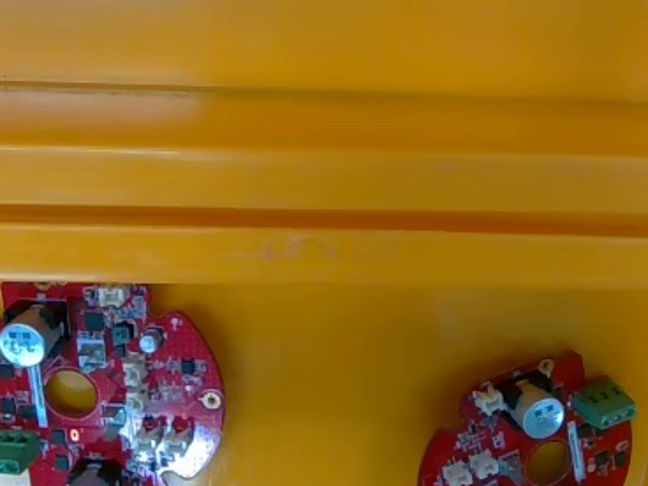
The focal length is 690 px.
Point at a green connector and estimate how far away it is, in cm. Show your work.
Pixel: (2, 453)
Edges: (7, 432), (7, 474)
Span in pixels = 474 − 432 = 42 px
True span ≈ 1.4 cm
Distance from the camera = focal length × true span / span in pixels = 690 × 1.4 / 42 = 23.0 cm
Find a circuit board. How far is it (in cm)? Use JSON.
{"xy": [492, 460], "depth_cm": 25.6}
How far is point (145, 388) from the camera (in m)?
0.234
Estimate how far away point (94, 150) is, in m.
0.161
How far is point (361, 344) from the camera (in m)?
0.252
